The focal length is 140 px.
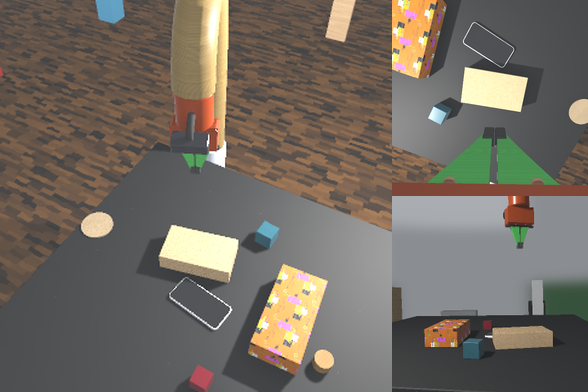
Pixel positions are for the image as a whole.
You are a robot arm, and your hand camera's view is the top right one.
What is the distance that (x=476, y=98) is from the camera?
15.75 inches

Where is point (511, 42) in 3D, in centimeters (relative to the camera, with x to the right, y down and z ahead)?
(6.6, -16.7, 40.9)

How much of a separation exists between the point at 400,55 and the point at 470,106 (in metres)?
0.239

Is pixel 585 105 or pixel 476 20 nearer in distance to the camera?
pixel 476 20

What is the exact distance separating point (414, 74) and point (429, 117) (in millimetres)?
132

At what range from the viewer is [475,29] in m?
0.399

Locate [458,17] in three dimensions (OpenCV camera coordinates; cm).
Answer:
(-9.1, -23.5, 40.2)

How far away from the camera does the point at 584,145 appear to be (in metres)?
1.285

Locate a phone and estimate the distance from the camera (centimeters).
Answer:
(488, 45), 40.6 centimeters

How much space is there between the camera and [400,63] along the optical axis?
0.378 metres

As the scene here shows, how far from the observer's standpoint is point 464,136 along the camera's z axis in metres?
0.480

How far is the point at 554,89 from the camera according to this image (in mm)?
431

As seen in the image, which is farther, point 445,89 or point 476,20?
point 445,89

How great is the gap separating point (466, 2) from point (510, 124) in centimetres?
39.6

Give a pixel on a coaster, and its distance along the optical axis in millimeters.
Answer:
(582, 111), 437 millimeters

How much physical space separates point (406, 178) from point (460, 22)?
1.679m

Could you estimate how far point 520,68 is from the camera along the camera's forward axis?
0.423 m

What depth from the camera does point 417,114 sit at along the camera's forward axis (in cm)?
47.1

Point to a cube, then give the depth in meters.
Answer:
(439, 113), 0.419 meters

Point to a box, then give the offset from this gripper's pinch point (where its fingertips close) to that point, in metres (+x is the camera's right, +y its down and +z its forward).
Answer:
(493, 89), offset (0.007, -0.056, 0.263)

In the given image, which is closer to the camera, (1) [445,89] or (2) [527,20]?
(2) [527,20]
